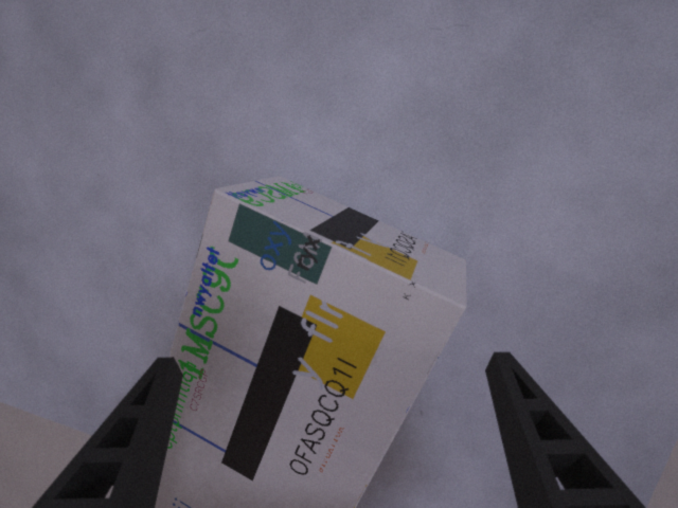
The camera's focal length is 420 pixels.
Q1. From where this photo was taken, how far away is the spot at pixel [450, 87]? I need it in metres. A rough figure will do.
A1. 0.16 m

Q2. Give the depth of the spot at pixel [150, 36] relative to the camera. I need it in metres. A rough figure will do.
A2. 0.19 m

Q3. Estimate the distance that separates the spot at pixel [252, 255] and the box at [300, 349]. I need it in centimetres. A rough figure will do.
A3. 4 cm

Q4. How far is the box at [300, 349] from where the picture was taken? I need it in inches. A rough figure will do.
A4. 6 in

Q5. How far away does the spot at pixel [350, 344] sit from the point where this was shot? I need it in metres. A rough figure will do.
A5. 0.14 m

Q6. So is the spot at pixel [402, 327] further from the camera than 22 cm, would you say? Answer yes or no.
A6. No

